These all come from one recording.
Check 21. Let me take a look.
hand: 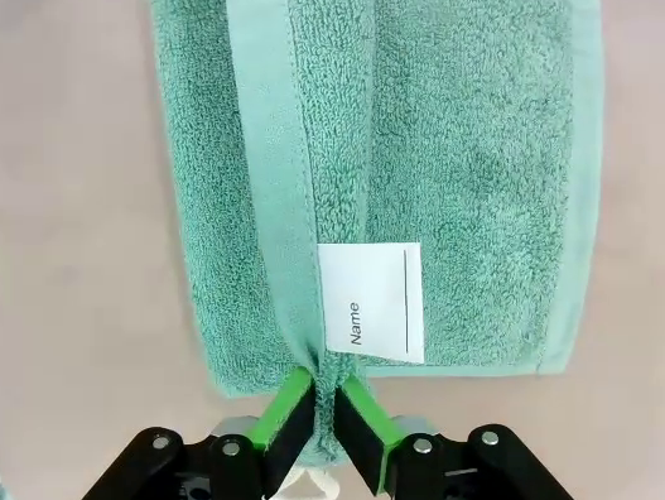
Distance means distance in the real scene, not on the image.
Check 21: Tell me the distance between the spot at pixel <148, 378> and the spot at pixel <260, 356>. I get 6.7 cm.
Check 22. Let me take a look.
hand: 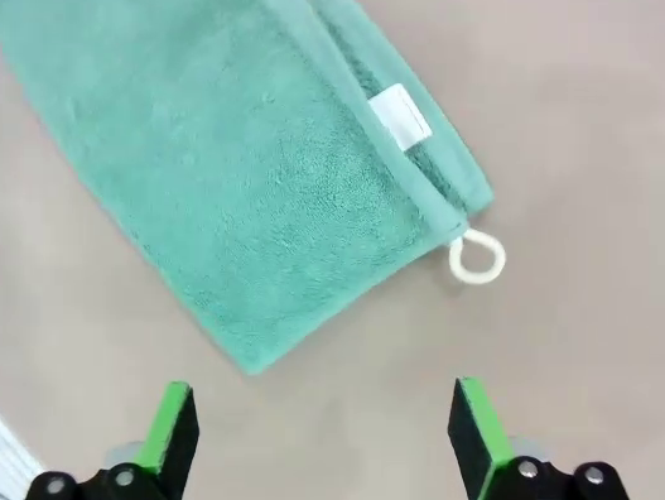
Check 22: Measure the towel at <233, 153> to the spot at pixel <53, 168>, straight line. Straight line: 12.2 cm.
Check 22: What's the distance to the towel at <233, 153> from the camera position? Approximately 24.3 cm.
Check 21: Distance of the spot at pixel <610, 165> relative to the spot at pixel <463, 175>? approx 7.7 cm
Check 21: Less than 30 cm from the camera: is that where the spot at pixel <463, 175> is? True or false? true
